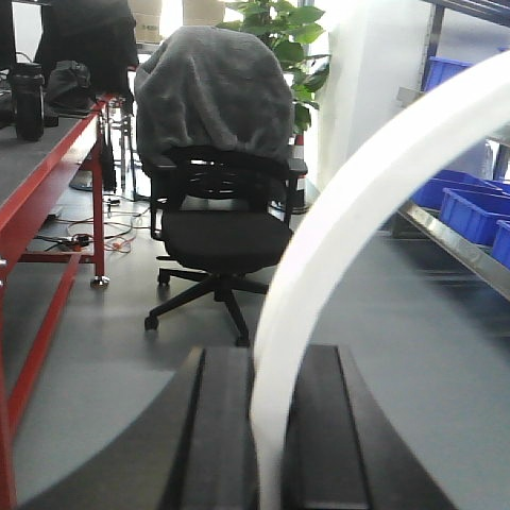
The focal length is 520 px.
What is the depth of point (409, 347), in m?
2.096
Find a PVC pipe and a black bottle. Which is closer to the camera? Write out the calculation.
PVC pipe: pixel (410, 154), depth: about 7.7 cm
Black bottle: pixel (29, 101), depth: about 146.1 cm
Depths: 7.7 < 146.1
Answer: PVC pipe
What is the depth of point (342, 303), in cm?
237.6
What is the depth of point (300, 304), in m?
0.082
